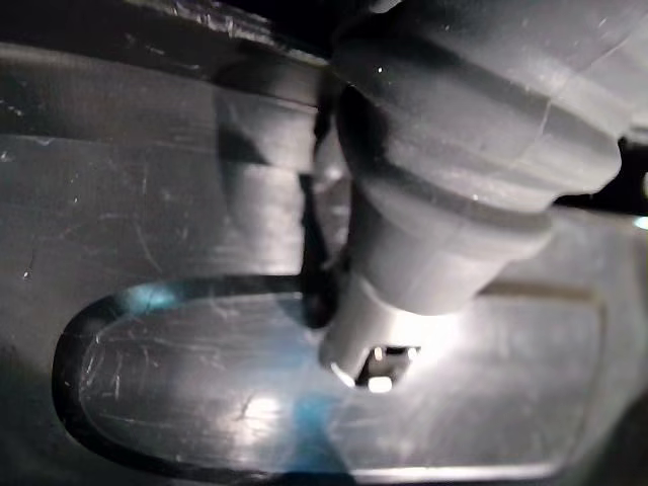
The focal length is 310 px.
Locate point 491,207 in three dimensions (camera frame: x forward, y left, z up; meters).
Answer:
(0.070, -0.036, 0.010)

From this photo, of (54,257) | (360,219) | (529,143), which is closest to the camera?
(529,143)

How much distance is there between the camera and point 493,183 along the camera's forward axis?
0.220ft

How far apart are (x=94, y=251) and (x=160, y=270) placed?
2.3 centimetres

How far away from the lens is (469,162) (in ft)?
0.213

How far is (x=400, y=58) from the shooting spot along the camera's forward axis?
0.062 m

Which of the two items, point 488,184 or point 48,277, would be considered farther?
point 48,277

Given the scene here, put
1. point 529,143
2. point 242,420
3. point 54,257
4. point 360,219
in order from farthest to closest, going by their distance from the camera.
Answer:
point 242,420
point 54,257
point 360,219
point 529,143

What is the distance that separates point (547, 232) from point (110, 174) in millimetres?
139

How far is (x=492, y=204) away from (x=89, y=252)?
5.33 inches

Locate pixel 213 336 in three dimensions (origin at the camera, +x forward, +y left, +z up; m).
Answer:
(0.146, 0.057, -0.040)

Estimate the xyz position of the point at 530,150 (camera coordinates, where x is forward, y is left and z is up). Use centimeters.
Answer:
(6.3, -4.0, 2.1)

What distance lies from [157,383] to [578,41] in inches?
7.48

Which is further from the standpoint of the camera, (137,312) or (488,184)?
(137,312)

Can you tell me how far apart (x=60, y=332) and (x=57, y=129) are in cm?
7.4

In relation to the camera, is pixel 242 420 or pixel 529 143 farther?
pixel 242 420

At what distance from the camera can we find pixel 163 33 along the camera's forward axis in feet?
0.341

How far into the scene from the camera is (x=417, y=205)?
7.0 centimetres

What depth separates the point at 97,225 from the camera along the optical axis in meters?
0.114

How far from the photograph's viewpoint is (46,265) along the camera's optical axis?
113mm

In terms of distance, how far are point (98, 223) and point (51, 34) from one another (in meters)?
0.063

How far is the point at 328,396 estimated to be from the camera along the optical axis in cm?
15.9

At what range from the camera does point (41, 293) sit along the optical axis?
0.114 m
